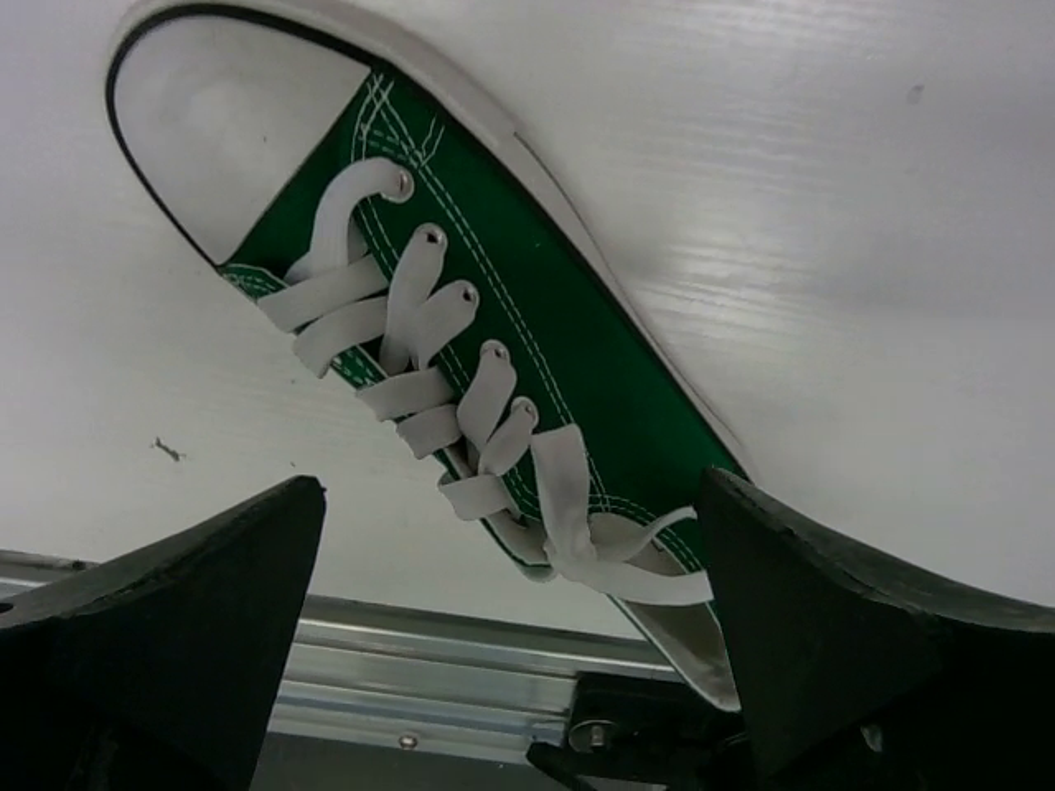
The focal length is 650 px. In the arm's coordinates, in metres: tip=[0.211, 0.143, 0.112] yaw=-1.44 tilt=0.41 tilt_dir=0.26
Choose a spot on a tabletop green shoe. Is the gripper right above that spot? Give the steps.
Tabletop green shoe: at (546, 396)
Spot straight below the gripper: (515, 437)
Error right in the image ~ 0.008 m
Error up in the image ~ 0.005 m
Image right, in the arm's axes = (cos(yaw), sin(yaw)) = (cos(-1.44), sin(-1.44)) = (0.130, -0.991)
Image up, in the arm's axes = (-sin(yaw), cos(yaw)) = (0.991, 0.130)
Move = error right * image right + error up * image up = 0.008 * (0.130, -0.991) + 0.005 * (0.991, 0.130) = (0.006, -0.007) m
Goal = tip + move = (0.211, 0.143) + (0.006, -0.007) = (0.217, 0.136) m
Length of the move = sqrt(0.006**2 + (-0.007)**2) = 0.009 m
Lined up (within 0.02 m)? 0.009 < 0.02, so yes
